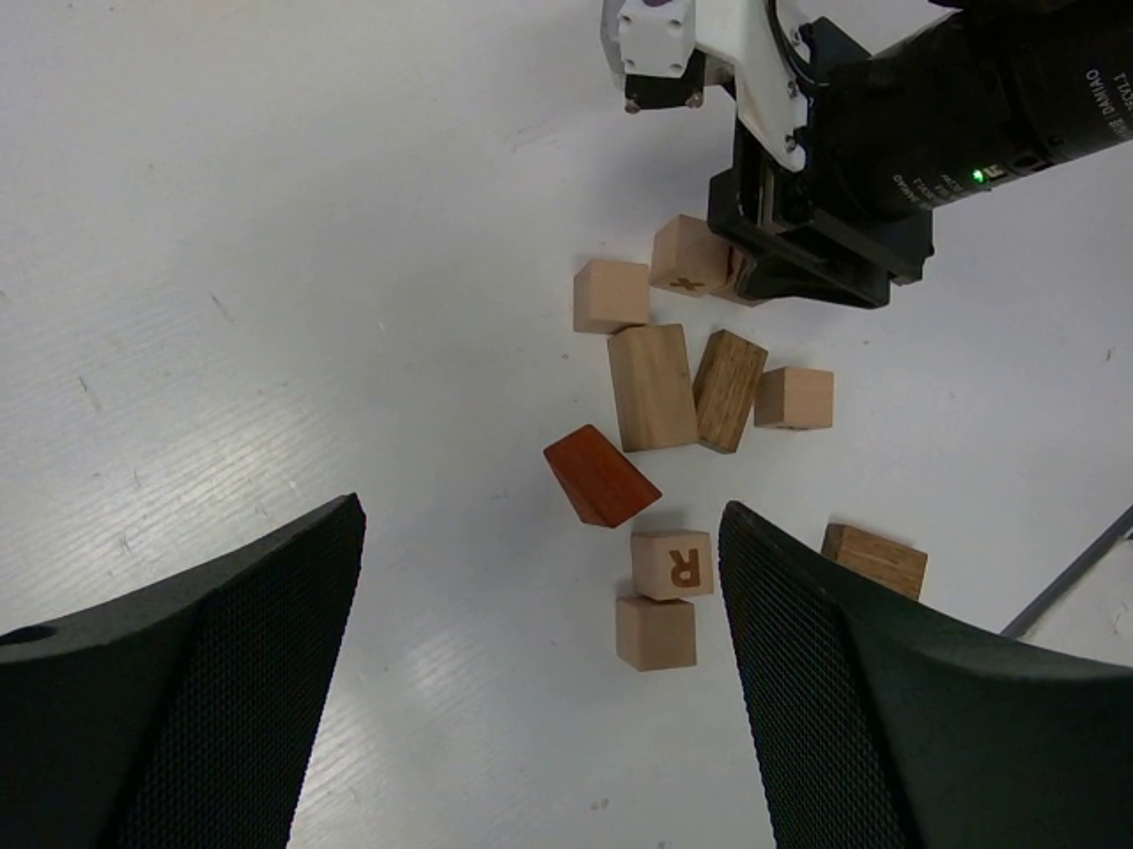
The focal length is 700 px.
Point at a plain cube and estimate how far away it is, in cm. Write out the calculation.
Pixel: (611, 290)
Edge pixels: (574, 297), (648, 297)
Span in pixels = 648 - 574 = 74 px
Physical span ≈ 3.6 cm
Depth = focal length * physical span / span in pixels = 700 * 3.6 / 74 = 34.1 cm
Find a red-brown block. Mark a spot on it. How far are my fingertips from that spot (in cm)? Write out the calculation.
Where the fingertips would meet: pixel (536, 511), depth ≈ 14.9 cm
Red-brown block: pixel (608, 490), depth ≈ 32.3 cm
Ahead = object depth - fingertip depth = 32.3 - 14.9 = 17.4 cm
Right of the fingertips ≈ 2.6 cm
Down from the fingertips ≈ 1.1 cm
Distance = sqrt(ahead^2 + right^2 + down^2) = sqrt(17.4^2 + 2.6^2 + 1.1^2) = 17.6 cm
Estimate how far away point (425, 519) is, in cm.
32.7
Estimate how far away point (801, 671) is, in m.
0.096
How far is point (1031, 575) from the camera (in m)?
0.426
